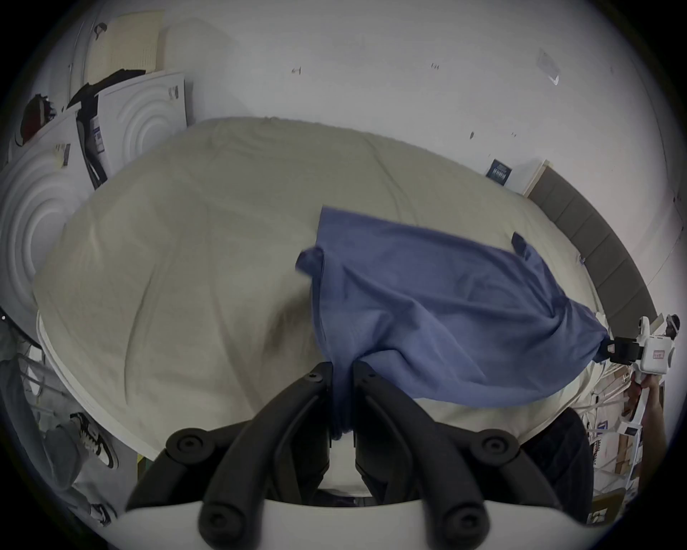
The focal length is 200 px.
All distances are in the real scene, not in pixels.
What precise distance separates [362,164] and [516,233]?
454 mm

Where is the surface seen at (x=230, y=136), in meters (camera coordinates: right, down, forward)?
(-0.368, -0.454, 0.495)

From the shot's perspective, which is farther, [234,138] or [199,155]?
[234,138]

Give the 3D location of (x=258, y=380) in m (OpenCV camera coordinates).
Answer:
(-0.075, 0.092, 0.154)

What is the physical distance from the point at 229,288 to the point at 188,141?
66.7cm

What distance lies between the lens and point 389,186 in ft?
1.374

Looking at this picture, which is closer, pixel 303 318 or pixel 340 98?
pixel 303 318

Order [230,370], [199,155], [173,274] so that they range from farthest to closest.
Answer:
[199,155]
[173,274]
[230,370]

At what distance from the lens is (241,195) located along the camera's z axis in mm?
301

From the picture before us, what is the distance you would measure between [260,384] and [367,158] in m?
0.580

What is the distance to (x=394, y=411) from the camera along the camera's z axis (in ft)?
0.208

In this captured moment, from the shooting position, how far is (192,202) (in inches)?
10.69

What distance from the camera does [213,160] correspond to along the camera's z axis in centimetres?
37.1

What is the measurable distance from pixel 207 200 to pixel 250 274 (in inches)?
7.34

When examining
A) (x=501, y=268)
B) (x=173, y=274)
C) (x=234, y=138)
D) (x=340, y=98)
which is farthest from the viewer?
(x=340, y=98)

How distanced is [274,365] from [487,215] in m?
0.622

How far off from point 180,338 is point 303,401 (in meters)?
0.170

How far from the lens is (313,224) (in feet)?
0.941

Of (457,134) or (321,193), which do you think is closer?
(321,193)

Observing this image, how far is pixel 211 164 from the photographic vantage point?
1.172 feet

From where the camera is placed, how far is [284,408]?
0.211 feet

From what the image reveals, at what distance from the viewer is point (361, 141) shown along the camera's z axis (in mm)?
638

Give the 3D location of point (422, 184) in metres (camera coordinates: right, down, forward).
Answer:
(0.205, -0.239, 0.474)
